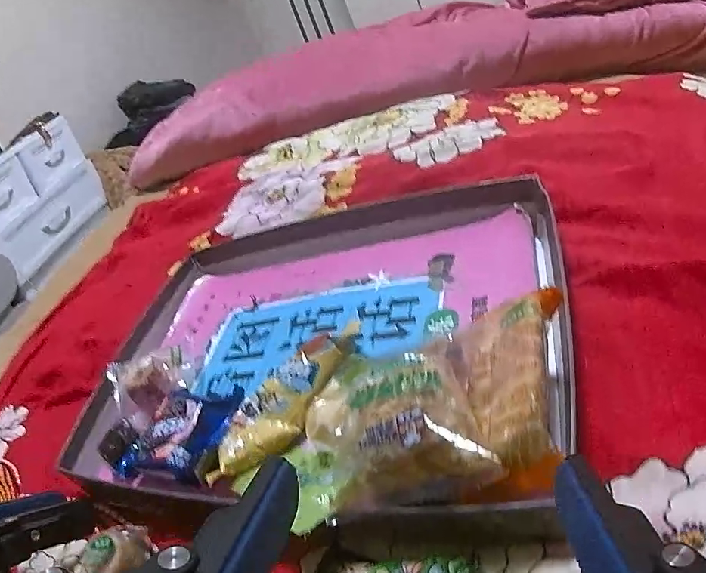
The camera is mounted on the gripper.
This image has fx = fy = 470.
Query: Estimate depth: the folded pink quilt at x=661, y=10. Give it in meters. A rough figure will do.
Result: 0.49
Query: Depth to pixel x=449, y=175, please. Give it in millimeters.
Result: 375
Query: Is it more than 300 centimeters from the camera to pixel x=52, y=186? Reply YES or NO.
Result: NO
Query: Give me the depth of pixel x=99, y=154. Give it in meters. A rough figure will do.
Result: 1.69
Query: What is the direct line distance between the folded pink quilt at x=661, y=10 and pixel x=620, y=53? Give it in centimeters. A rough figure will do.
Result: 12
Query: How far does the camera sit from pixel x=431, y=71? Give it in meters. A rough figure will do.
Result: 0.61
